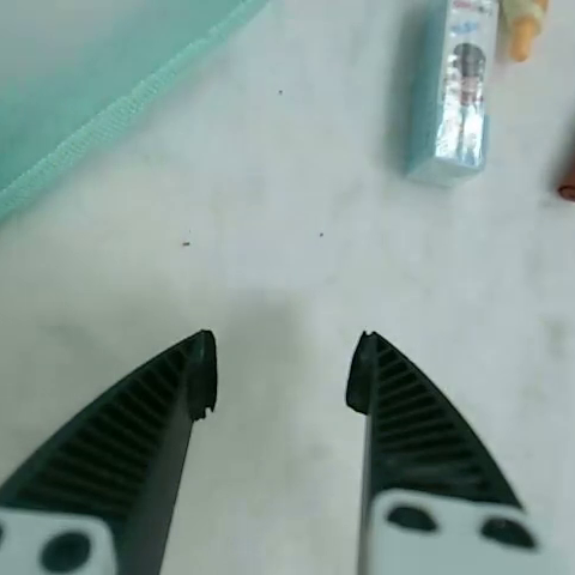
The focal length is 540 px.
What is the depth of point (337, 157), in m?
0.190
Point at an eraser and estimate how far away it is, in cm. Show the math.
Location: (453, 90)
Endpoints: (413, 87), (487, 94)
Size in pixels = sqrt((487 - 413)^2 + (94 - 87)^2) = 74 px
Physical size: about 2.6 cm
Distance from the camera = focal length * physical size / size in pixels = 540 * 2.6 / 74 = 19.0 cm
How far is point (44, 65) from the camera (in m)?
0.181
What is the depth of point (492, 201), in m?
0.196
